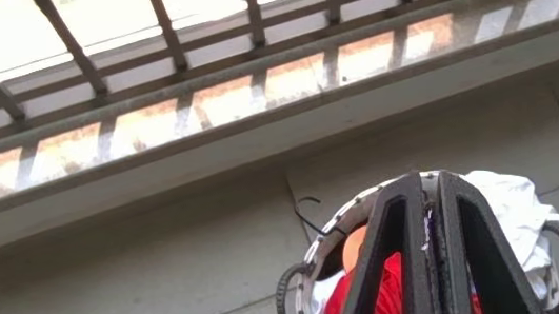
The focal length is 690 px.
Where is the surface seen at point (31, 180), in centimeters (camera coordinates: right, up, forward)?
(-39.9, -4.3, 117.0)

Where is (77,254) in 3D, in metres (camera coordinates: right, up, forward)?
(-0.399, -0.198, 1.412)

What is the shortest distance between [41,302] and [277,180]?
519mm

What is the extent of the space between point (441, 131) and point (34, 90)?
2.606 feet

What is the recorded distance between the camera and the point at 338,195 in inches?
55.83

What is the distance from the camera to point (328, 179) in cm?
143.2

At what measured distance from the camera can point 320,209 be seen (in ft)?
4.626

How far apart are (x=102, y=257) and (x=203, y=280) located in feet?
0.680

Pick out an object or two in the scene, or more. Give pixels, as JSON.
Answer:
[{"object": "small round white-rimmed laundry basket", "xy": [293, 311]}]

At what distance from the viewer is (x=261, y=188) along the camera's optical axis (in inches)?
56.59

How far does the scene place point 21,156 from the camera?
46.82 inches

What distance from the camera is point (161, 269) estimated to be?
4.558 feet

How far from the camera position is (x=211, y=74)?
118.9 centimetres

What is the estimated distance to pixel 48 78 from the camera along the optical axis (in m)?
1.144
